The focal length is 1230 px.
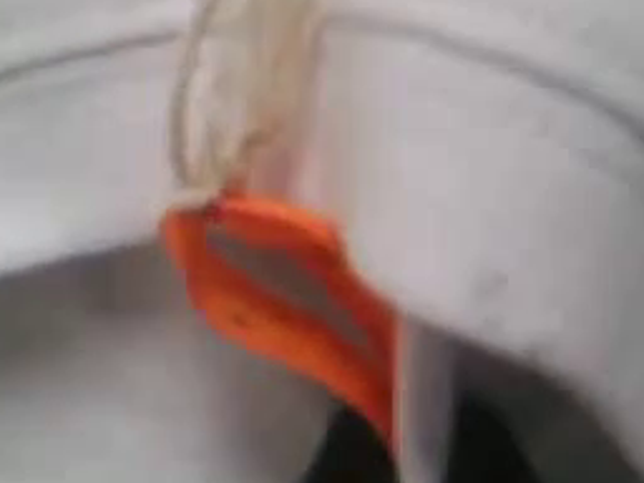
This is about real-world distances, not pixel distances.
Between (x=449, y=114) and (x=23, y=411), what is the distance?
0.171 ft

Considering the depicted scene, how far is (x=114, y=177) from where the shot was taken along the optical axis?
108 mm

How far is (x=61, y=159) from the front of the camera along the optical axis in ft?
0.357

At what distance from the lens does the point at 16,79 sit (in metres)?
0.108

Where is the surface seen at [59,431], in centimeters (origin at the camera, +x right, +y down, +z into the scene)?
(-2.5, 1.8, 12.4)

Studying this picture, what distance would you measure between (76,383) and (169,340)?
1.0 centimetres

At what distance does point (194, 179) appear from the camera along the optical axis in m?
0.107

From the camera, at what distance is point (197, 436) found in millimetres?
123

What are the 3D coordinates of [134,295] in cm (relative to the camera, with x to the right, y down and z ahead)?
(-1.8, 0.5, 11.9)

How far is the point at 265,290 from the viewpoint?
111 millimetres

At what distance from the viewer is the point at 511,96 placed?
0.102 metres

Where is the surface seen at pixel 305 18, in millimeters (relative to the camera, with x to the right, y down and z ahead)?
(-1, -19, 105)

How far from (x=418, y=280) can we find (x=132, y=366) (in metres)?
0.034

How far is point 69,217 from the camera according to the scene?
109 millimetres

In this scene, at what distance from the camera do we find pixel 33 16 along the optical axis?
0.107m
